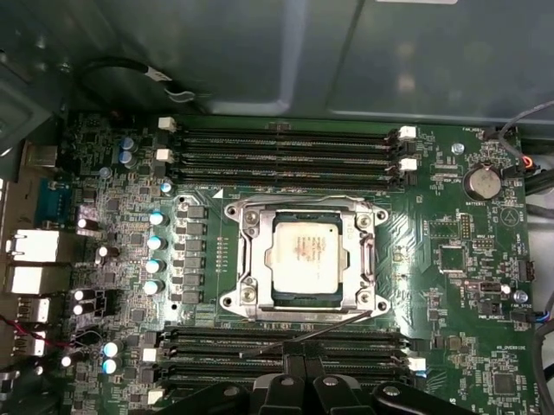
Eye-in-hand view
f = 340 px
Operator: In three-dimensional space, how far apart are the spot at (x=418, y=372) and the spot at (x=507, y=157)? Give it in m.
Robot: 0.150 m
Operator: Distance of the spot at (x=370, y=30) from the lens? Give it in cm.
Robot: 14.3 cm
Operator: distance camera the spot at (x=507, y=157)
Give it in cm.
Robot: 22.5 cm
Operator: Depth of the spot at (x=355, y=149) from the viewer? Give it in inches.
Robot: 8.7 in
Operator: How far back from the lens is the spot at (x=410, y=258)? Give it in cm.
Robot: 21.4 cm
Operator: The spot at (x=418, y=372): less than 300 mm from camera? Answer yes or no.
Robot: Yes
